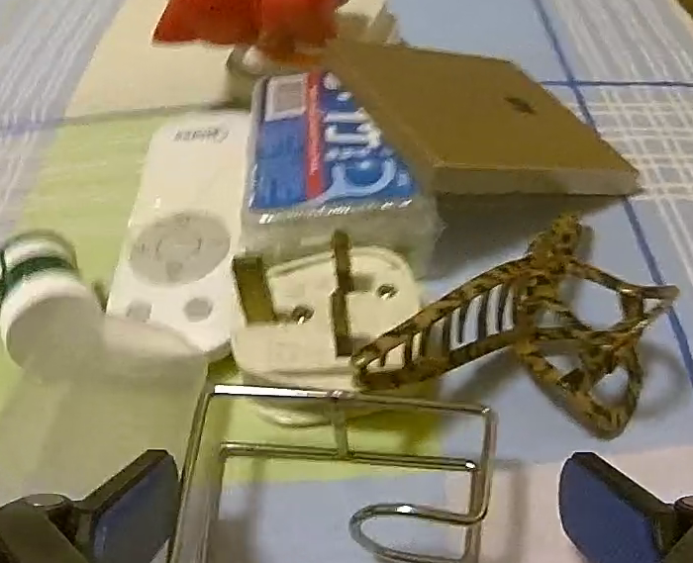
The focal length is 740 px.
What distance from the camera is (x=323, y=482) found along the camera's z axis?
186mm

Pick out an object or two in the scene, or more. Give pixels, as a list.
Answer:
- wire hook rack (341, 456)

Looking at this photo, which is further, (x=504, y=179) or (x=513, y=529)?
(x=504, y=179)

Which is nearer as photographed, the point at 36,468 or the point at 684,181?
the point at 36,468

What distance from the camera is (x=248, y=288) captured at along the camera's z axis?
19.1 cm

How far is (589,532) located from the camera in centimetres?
11.7

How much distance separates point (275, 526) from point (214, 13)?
7.26 inches

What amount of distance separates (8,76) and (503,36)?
0.25 m

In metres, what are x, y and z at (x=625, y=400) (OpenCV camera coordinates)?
(0.076, 0.032, 0.190)

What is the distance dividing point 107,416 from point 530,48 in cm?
24.1

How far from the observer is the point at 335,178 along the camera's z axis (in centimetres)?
21.9

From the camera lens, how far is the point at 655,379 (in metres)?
0.20

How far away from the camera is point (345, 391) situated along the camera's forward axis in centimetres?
18.5

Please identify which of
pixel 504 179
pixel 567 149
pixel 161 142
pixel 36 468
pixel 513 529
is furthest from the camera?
pixel 161 142

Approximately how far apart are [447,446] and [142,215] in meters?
0.12

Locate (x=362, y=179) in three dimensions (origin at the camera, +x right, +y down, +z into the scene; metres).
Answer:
(0.005, -0.030, 0.219)

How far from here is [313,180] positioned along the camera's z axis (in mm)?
219

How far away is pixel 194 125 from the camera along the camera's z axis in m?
0.27
